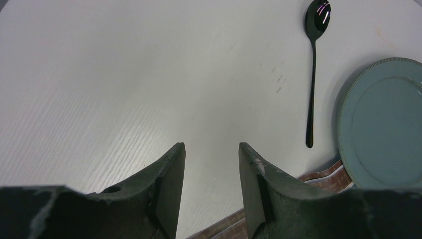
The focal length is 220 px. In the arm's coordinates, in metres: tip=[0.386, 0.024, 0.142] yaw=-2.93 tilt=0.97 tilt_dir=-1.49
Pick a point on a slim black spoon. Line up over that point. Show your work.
Slim black spoon: at (312, 74)
Spot straight below the gripper: (194, 142)
Offset right in the picture ≈ 0.171 m
Offset up in the picture ≈ 0.096 m
Picture right, in the arm's axes = (cos(yaw), sin(yaw)) = (cos(-2.93), sin(-2.93)) = (-0.978, -0.210)
Picture up, in the arm's axes = (-sin(yaw), cos(yaw)) = (0.210, -0.978)
Move = offset right × picture right + offset up × picture up = 0.171 × (-0.978, -0.210) + 0.096 × (0.210, -0.978) = (-0.147, -0.130) m
Goal = tip + move = (0.386, 0.024) + (-0.147, -0.130) = (0.239, -0.106) m
Distance to move = √((-0.147)² + (-0.130)²) = 0.196 m
Lined up before the move (within 0.02 m)? 0.196 ≥ 0.02, so no
